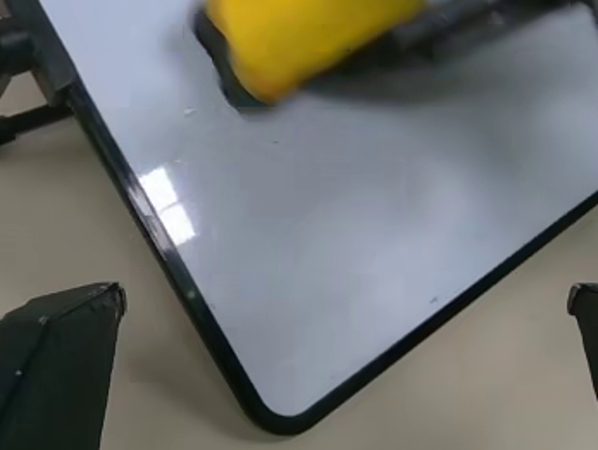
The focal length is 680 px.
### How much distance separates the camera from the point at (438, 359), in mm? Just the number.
209

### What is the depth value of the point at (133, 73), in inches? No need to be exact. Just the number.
7

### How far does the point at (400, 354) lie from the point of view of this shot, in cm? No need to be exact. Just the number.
20

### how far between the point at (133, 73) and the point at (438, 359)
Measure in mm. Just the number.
123

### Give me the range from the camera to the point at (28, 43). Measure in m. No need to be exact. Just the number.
0.17

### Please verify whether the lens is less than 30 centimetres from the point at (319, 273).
Yes

